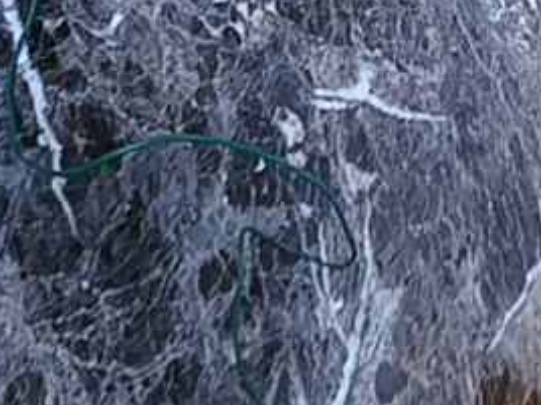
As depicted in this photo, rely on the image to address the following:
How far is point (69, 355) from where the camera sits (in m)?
0.226

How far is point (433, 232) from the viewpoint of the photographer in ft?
0.982

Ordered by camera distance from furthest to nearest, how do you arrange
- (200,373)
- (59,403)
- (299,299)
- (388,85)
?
(388,85) → (299,299) → (200,373) → (59,403)

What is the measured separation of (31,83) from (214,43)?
78mm

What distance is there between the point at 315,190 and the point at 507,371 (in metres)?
0.123

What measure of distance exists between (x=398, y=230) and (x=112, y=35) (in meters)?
0.143

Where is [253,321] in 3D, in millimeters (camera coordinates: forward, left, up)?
(256, 6, -44)

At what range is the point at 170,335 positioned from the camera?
0.795 ft

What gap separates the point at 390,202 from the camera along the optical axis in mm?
294

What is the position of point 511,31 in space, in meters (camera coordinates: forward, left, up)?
(0.355, -0.133, 0.092)

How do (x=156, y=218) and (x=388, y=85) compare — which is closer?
(x=156, y=218)

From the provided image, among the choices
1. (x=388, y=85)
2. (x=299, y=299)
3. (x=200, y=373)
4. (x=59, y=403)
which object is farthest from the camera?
(x=388, y=85)

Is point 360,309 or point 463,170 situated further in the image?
point 463,170

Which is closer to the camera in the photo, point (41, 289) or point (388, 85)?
point (41, 289)

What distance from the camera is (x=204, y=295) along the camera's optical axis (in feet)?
0.824

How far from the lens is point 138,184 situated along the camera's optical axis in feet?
0.825

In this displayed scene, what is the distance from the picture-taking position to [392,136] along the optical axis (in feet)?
0.994

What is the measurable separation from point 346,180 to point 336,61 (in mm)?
54

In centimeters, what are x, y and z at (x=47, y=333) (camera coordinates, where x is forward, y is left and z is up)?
(22.5, 7.6, -4.5)

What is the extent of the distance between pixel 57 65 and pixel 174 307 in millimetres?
101

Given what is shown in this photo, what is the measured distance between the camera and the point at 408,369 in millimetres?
278

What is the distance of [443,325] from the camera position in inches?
11.41

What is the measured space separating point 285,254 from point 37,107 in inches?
4.31
